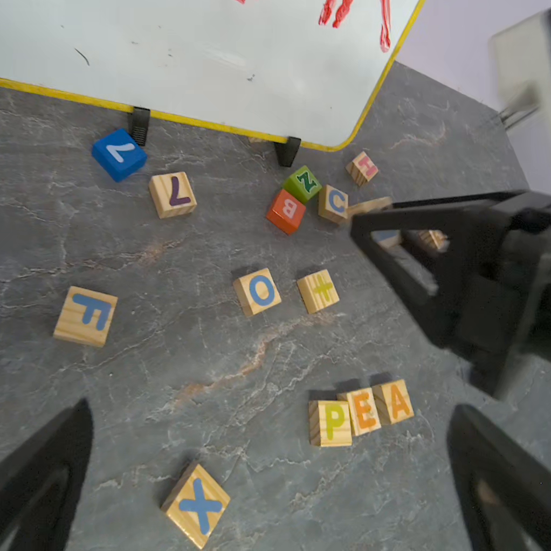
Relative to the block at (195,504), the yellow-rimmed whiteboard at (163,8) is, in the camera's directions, 3.2cm to the left, 31.2cm up and 4.6cm forward.
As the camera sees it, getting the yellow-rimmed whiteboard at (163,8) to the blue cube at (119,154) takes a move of 4.0cm to the left, 9.8cm down and 2.0cm forward.
